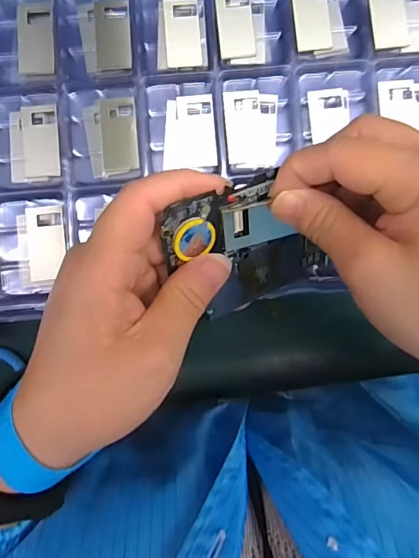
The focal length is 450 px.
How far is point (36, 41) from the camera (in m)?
0.276
